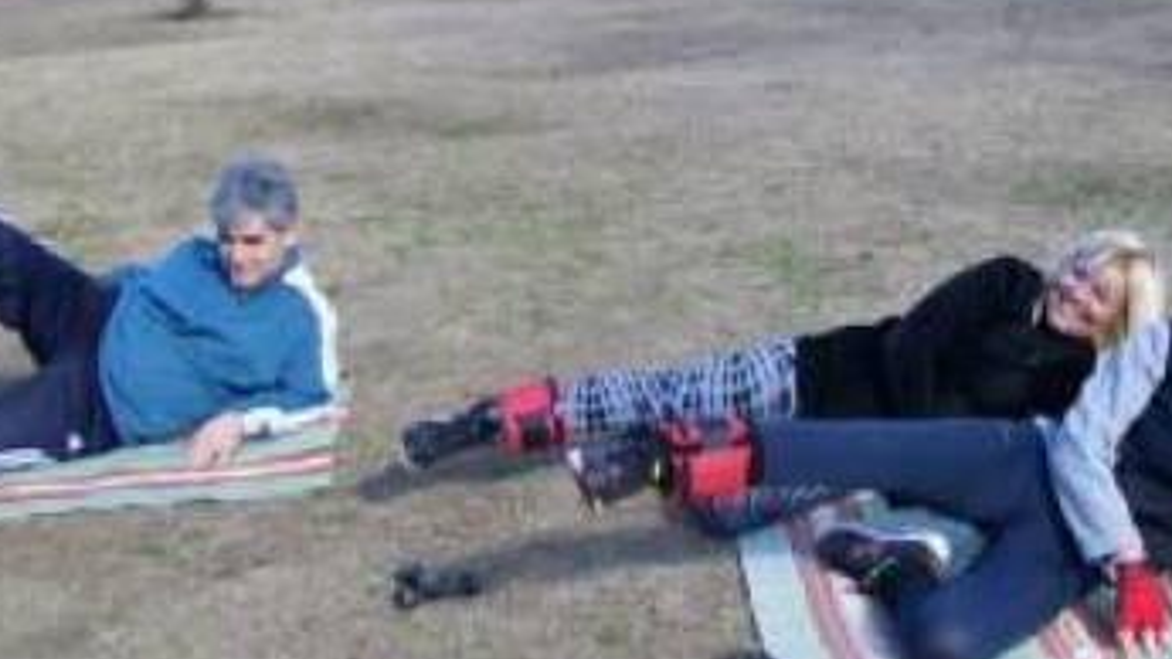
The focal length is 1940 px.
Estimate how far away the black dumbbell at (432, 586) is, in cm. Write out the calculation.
Edges: (391, 595), (482, 577)
Physical span ≈ 21.6 cm
Span in pixels = √((482 - 391)² + (595 - 577)²) = 93 px
Depth = focal length × physical span / span in pixels = 1940 × 21.6 / 93 = 450.6 cm
